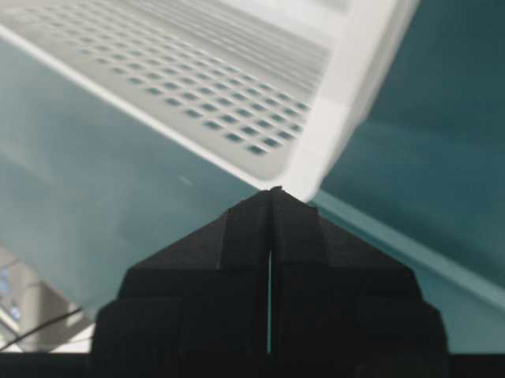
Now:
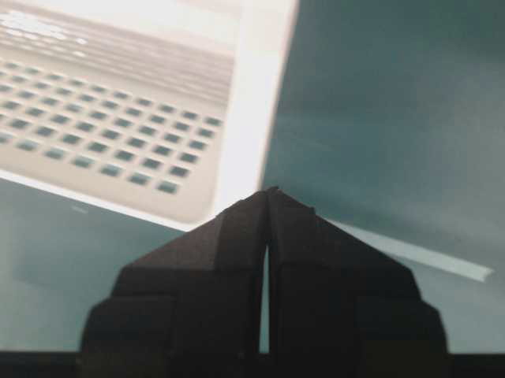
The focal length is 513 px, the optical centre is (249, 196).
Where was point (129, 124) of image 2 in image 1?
[243, 98]
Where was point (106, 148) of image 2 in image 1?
[215, 109]
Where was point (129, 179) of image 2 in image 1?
[225, 135]
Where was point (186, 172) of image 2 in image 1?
[277, 144]
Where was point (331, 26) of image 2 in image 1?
[456, 46]
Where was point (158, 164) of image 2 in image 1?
[255, 132]
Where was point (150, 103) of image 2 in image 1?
[269, 89]
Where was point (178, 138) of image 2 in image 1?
[282, 119]
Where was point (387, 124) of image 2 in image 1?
[493, 155]
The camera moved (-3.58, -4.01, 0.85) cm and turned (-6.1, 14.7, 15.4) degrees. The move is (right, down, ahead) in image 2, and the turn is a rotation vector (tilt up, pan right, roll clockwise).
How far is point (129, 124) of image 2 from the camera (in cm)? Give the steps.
Match in image 1: (243, 98)
Lens distortion: small
Without the rotation = (243, 98) rotated by (6.1, -14.7, -15.4) degrees = (71, 59)
Disparity in y = 59 - 124 = -65 px
Pixels from centre = 59 - 196 = -137 px
Depth = (focal length · move down - pixels from centre · move ahead) / disparity = (513 · (-4.01) - (-137) · 0.85) / (-65) = (-2057.13 - (-116.45)) / (-65) = -1940.68 / (-65) = 29.9 cm
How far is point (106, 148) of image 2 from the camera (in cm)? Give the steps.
Match in image 1: (215, 109)
Lens distortion: small
Without the rotation = (215, 109) rotated by (6.1, -14.7, -15.4) degrees = (44, 77)
Disparity in y = 77 - 148 = -71 px
Pixels from centre = 77 - 196 = -119 px
Depth = (focal length · move down - pixels from centre · move ahead) / disparity = (513 · (-4.01) - (-119) · 0.85) / (-71) = (-2057.13 - (-101.15)) / (-71) = -1955.98 / (-71) = 27.5 cm
